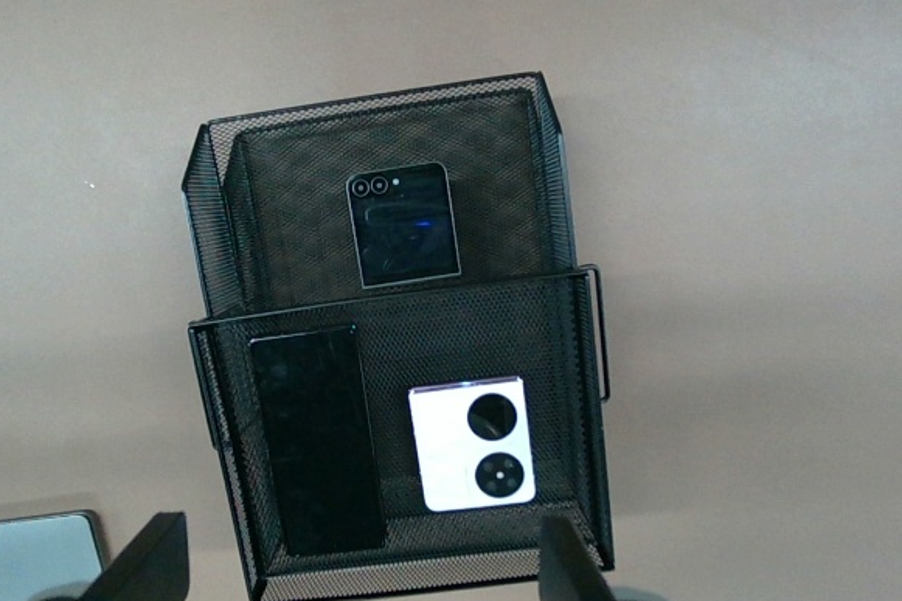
<question>To pick up the black phone at x=306, y=373, how wide is it across?</question>
<answer>Around 7.2 centimeters across.</answer>
<question>What's the distance from my viewpoint to the black phone at x=306, y=373?</question>
<answer>Maybe 39.9 centimeters.</answer>
